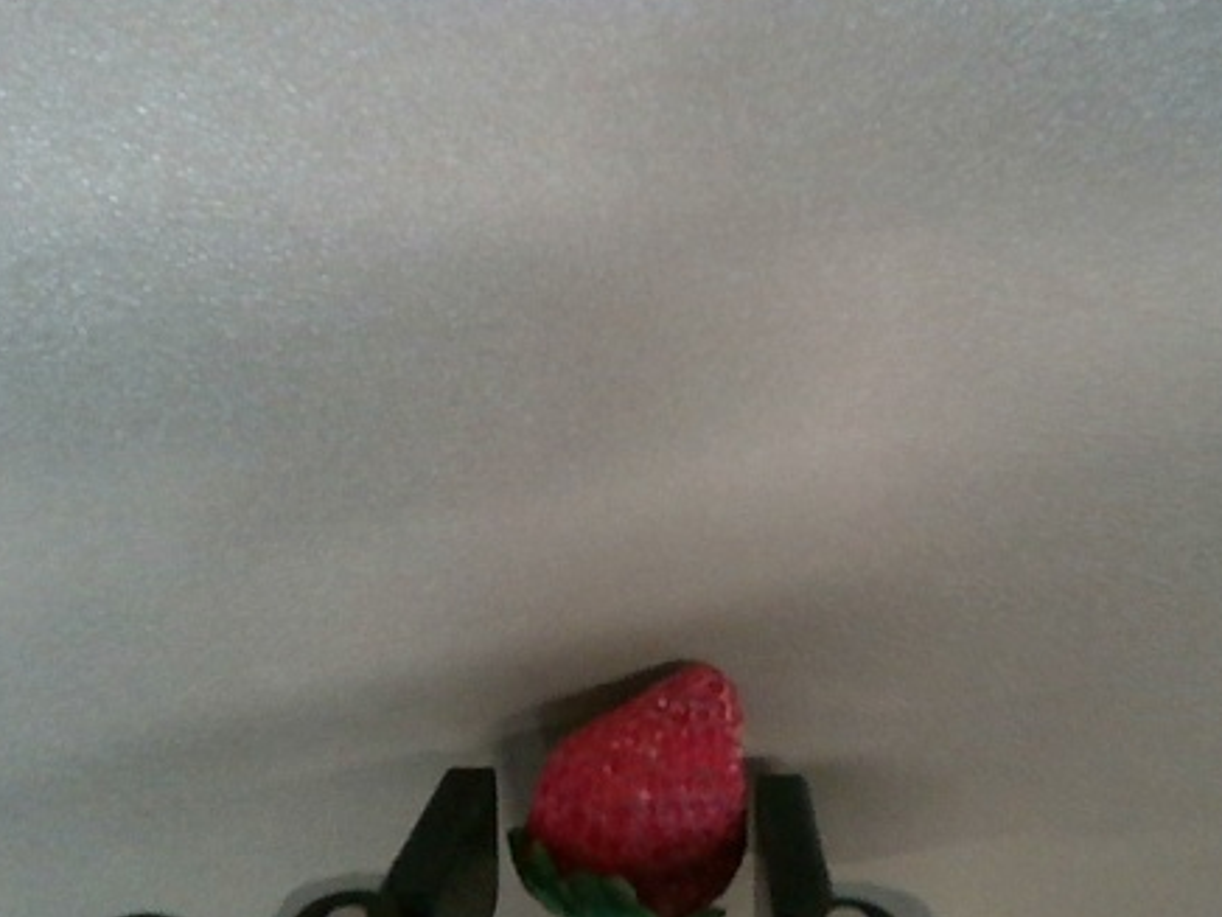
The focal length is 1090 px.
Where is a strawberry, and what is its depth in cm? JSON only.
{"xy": [629, 845], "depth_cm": 14.0}
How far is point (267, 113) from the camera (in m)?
0.133
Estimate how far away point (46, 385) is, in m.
0.144
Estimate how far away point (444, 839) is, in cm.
13.9
